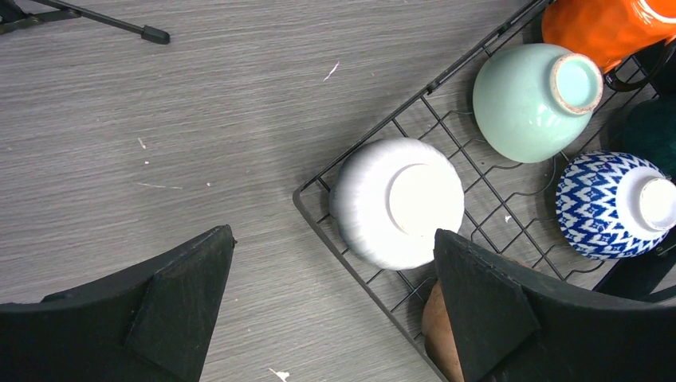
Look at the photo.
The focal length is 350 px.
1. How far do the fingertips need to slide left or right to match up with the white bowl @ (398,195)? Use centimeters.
right 4.7 cm
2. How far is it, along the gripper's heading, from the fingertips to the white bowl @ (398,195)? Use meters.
0.077 m
